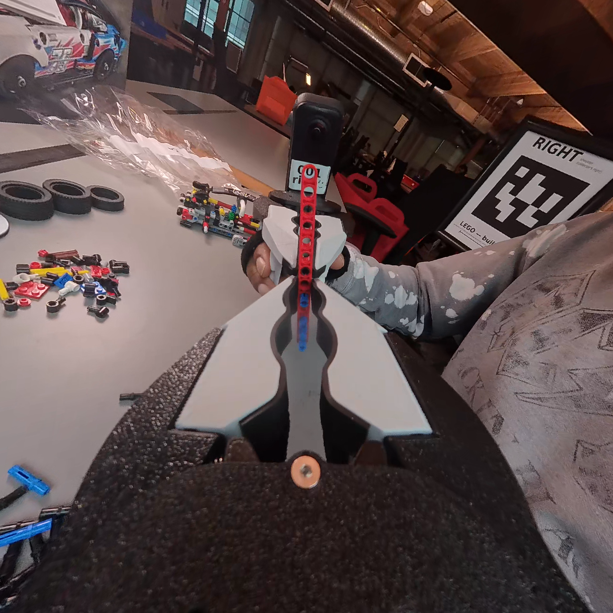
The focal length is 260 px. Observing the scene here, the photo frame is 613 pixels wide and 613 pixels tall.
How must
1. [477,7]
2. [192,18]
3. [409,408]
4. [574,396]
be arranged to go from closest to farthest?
[409,408]
[574,396]
[477,7]
[192,18]

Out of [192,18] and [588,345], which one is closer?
[588,345]

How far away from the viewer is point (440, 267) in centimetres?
42.5

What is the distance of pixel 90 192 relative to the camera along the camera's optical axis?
327mm

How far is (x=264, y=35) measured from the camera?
15.131ft

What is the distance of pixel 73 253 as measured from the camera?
0.269m

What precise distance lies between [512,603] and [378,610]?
20mm

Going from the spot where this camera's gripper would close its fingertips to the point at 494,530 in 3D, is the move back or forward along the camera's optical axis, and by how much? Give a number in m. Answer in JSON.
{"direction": "back", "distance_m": 0.106}

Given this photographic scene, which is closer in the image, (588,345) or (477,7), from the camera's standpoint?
(588,345)

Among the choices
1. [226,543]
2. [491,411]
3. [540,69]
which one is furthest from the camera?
[540,69]

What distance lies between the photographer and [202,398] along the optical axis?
0.070m

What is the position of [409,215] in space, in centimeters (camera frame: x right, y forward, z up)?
(49.7, 123.8, 43.7)

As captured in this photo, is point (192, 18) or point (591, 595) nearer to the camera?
point (591, 595)

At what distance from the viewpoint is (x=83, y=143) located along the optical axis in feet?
1.359

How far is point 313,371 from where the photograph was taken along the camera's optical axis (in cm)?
31.6

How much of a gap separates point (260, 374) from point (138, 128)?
60.5 cm

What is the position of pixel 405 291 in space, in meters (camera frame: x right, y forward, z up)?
(0.163, 0.421, 0.025)

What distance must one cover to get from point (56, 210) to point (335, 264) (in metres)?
0.339

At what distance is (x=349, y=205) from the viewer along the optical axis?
37.88 inches

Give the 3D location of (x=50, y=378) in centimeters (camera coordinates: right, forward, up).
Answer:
(-18.6, 18.7, -5.2)

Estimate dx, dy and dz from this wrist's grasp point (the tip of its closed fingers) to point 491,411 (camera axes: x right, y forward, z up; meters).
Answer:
(0.192, 0.113, -0.123)

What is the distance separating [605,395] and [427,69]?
4.329 meters

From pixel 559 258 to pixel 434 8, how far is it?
637.3 centimetres

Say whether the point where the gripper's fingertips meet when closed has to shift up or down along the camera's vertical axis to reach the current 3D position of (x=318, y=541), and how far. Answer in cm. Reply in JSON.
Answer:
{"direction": "down", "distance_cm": 5.3}

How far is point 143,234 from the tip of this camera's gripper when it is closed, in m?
0.307

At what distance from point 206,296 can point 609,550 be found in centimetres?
40.7

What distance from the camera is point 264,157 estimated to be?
2.973ft
